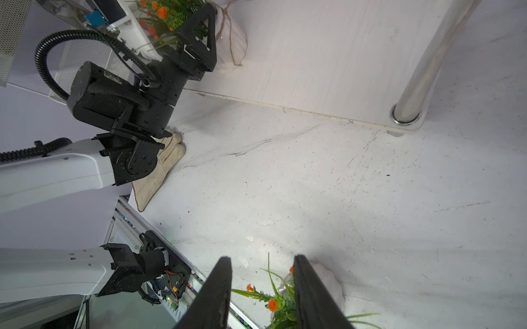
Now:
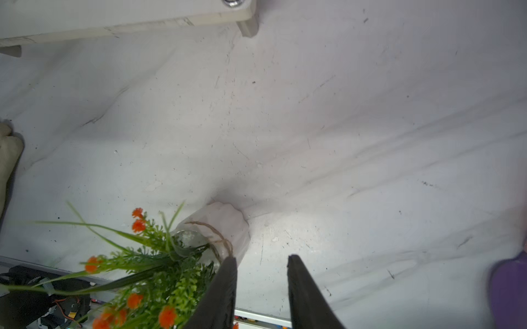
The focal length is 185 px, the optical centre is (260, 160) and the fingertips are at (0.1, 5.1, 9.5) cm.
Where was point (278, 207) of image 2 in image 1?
[383, 301]
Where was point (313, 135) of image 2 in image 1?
[445, 249]
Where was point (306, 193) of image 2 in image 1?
[422, 304]
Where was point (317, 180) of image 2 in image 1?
[439, 297]
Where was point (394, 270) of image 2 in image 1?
out of view
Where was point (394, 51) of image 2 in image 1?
out of view
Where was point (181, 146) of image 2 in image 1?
[300, 201]
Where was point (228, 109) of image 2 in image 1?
[354, 189]
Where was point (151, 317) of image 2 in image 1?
out of view
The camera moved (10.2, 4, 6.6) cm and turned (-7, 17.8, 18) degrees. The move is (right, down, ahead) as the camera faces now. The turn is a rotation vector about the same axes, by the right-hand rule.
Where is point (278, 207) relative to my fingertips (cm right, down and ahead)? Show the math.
Same point in image 1: (383, 301)
Lens distortion: small
Without the rotation = (383, 301) rotated by (7, -17.8, -18) degrees = (333, 224)
Disparity in x = 333 - 278 = 55 px
Pixels from centre = 333 - 260 = 73 px
Depth = (focal length * move right - pixels from centre * move ahead) / disparity = (185 * 10.2 - 73 * 6.6) / 55 = (1887 - 481.8) / 55 = 1405.2 / 55 = 25.5 cm
Right of the camera: about 2.5 cm
Down from the camera: about 6.0 cm
Offset = (right, down, depth) - fingertips = (2.5, 6.0, 25.5) - (0.1, 5.1, 9.5) = (2.4, 0.9, 16.0) cm
Between the fingers? no
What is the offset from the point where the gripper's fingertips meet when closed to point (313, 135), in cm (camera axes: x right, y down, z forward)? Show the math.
Same point in image 1: (445, 249)
Lens distortion: small
Without the rotation = (445, 249) rotated by (7, -17.8, -18) degrees = (362, 169)
Disparity in x = 362 - 313 = 49 px
Pixels from centre = 362 - 260 = 102 px
Depth = (focal length * move right - pixels from centre * move ahead) / disparity = (185 * 10.2 - 102 * 6.6) / 49 = (1887 - 673.2) / 49 = 1213.8 / 49 = 24.8 cm
Right of the camera = (x - centre x) * depth / focal length = (313 - 260) * 24.8 / 185 = 7.1 cm
Down from the camera = (y - centre y) * depth / focal length = (135 - 160) * 24.8 / 185 = -3.4 cm
Offset = (right, down, depth) - fingertips = (7.1, -3.4, 24.8) - (0.1, 5.1, 9.5) = (7.0, -8.5, 15.3) cm
Between the fingers? no
